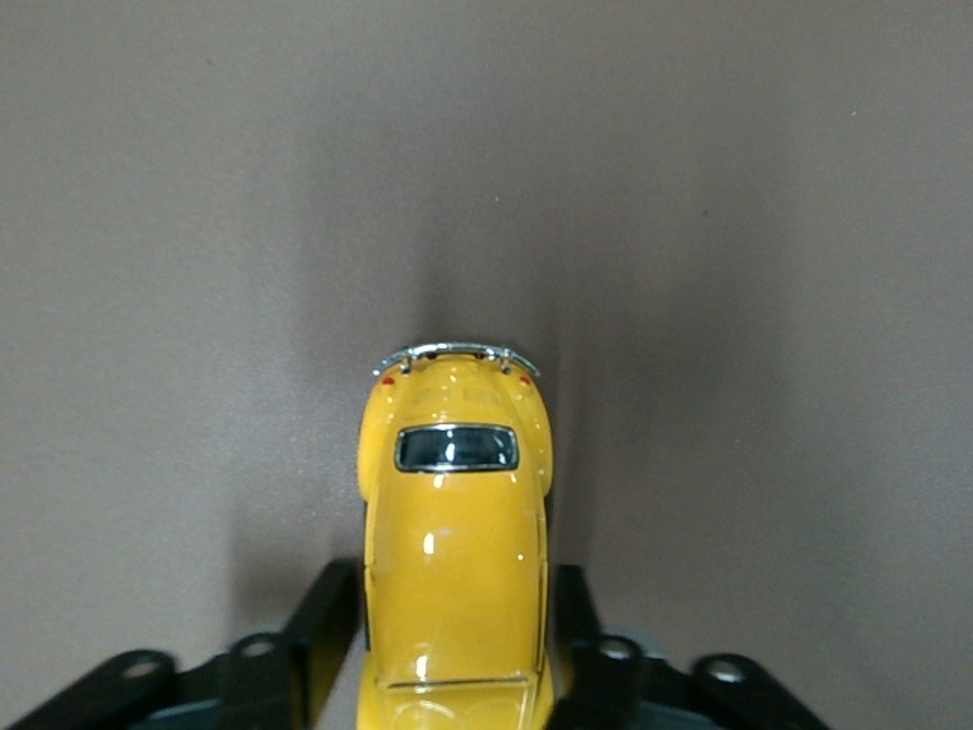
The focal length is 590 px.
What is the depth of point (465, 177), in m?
0.161
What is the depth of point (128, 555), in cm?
15.3
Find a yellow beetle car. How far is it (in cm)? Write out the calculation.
Position in the image: (453, 447)
Endpoints: (365, 536), (546, 536)
Apparent span = 546 − 365 = 181 px
True span ≈ 4.0 cm
Depth = focal length × true span ÷ apparent span = 590 × 4.0 ÷ 181 = 13.0 cm
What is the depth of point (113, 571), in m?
0.153
